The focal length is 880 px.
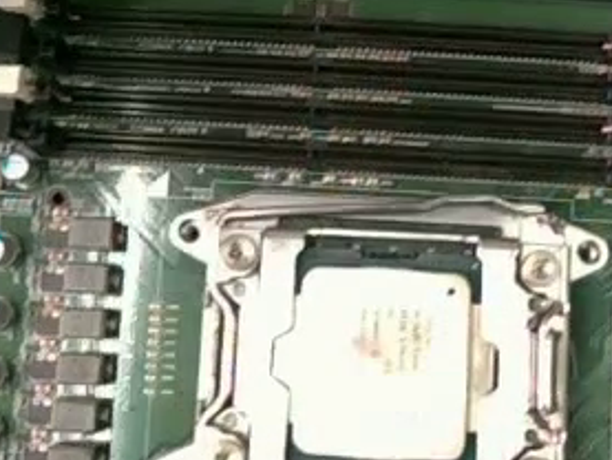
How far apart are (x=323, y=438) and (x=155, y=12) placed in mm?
108

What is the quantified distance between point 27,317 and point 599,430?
0.445ft

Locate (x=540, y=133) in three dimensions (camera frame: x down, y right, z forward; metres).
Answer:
(-0.023, 0.056, 0.204)

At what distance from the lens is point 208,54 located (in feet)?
0.69

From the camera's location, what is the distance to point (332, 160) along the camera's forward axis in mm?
205

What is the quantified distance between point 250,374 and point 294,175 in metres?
0.05

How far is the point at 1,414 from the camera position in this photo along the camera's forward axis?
20.6 cm

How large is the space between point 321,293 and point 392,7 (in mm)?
72

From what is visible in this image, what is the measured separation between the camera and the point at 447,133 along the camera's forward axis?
0.21 meters

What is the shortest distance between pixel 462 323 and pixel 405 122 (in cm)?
4.9

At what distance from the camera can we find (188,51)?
0.21m

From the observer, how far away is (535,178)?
20.4 centimetres

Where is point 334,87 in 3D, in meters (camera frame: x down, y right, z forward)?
(-0.034, 0.007, 0.210)

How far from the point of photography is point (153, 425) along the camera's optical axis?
20.4cm

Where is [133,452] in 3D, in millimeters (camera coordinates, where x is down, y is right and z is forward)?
(51, -39, 204)

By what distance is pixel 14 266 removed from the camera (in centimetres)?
21.0

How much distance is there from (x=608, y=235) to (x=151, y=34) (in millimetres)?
119

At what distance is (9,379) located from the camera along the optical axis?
207 millimetres
